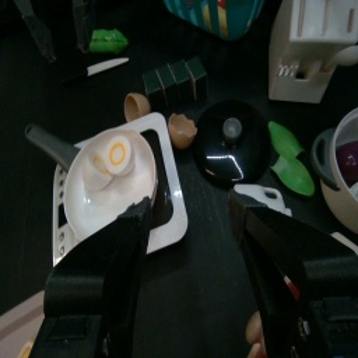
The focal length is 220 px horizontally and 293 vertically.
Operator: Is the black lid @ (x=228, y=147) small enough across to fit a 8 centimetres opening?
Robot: no
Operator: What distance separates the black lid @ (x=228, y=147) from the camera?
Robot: approx. 29.9 centimetres
